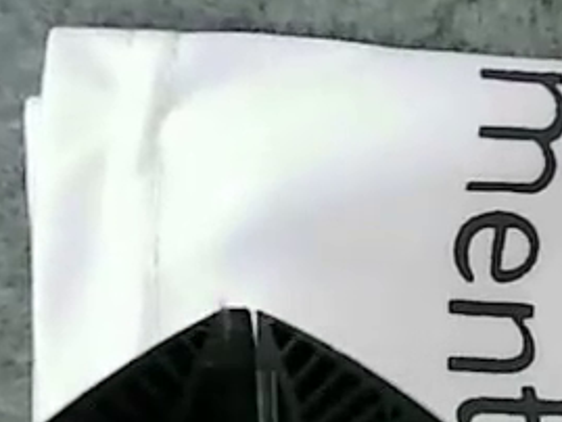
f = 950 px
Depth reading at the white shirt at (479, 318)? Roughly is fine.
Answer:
151 mm, roughly.
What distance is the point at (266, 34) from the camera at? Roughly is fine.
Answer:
Maybe 158 mm.
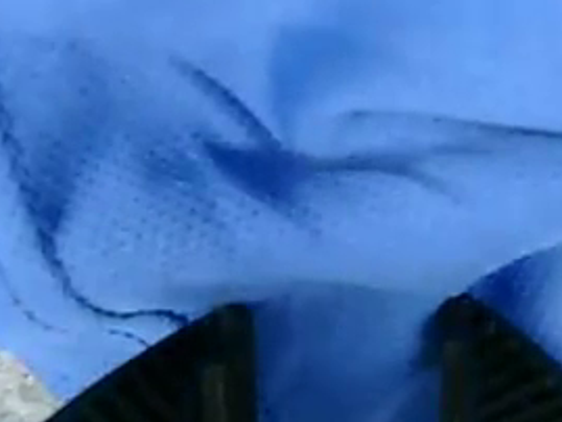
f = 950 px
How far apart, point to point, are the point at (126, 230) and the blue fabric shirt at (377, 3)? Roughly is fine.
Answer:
I get 39 mm.
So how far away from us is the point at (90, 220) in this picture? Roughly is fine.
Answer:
Roughly 114 mm from the viewpoint.
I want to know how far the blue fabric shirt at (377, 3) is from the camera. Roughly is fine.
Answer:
It's 103 mm away.
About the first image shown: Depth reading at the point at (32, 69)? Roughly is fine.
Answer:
Approximately 160 mm.
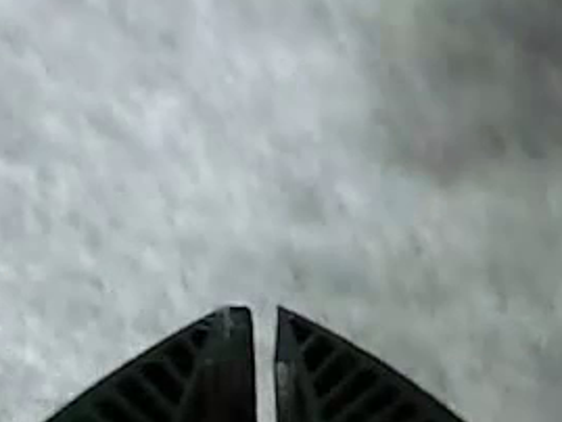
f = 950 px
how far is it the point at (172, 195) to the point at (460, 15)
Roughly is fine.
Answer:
It comes to 53 mm.
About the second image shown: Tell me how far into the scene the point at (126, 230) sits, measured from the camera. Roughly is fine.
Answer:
Looks like 113 mm.
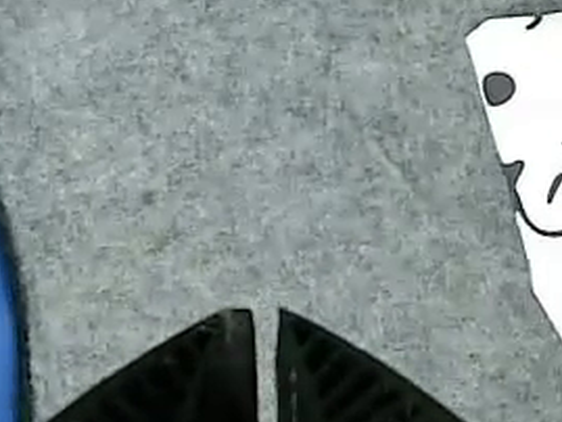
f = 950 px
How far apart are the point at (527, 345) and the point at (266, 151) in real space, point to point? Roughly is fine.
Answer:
The distance is about 98 mm.
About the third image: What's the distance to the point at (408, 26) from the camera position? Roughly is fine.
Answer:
Roughly 129 mm.
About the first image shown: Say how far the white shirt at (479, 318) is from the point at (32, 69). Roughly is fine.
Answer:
Somewhere around 84 mm.
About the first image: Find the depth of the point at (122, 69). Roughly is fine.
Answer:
155 mm, roughly.
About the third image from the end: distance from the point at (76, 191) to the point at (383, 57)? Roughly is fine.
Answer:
Close to 40 mm.
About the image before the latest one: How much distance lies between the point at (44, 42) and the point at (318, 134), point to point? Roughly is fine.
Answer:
approx 42 mm
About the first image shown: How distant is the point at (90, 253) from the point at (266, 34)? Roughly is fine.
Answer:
My estimate is 46 mm.
